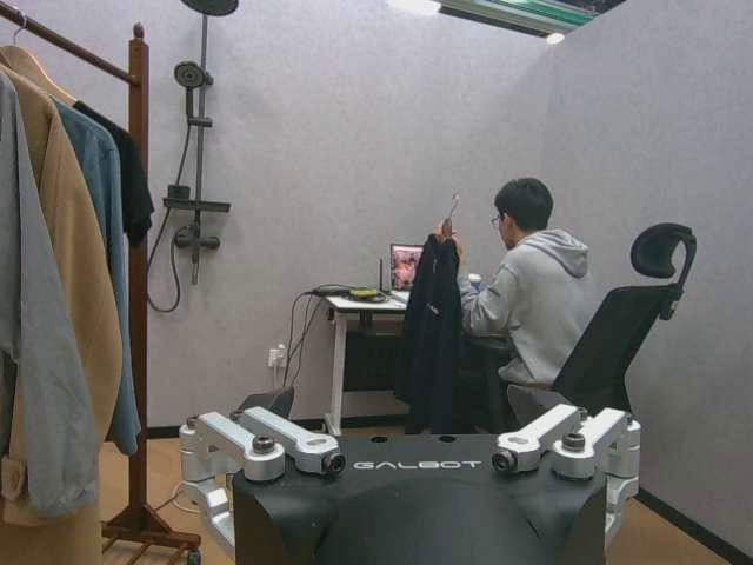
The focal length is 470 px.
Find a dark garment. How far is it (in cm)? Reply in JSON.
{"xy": [430, 336], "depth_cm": 152.9}
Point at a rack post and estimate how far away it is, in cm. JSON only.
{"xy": [137, 296], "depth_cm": 133.1}
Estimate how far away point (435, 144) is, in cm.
244.1
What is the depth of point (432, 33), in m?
2.36
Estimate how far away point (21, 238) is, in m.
0.63
